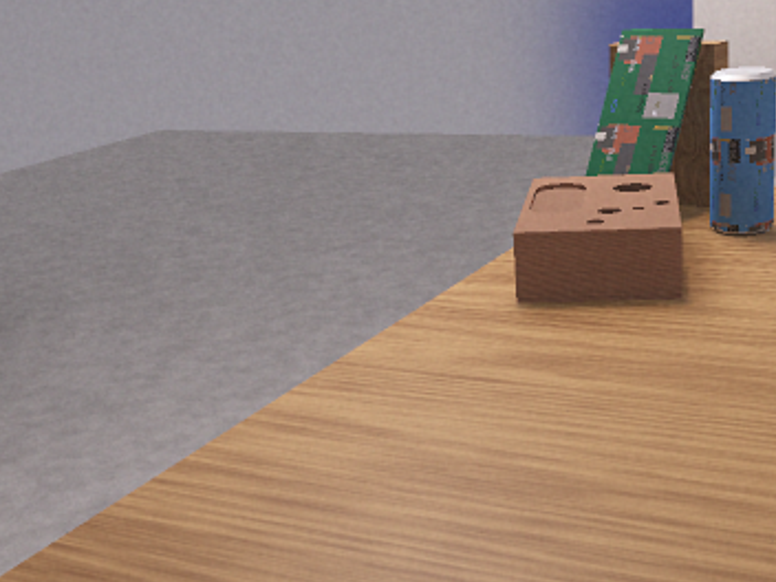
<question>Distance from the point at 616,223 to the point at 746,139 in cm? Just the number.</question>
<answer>18</answer>
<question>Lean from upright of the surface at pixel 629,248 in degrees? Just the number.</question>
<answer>0</answer>
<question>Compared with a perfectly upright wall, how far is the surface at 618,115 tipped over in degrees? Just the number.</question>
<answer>33</answer>
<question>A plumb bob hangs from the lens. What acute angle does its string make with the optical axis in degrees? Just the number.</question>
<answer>74</answer>
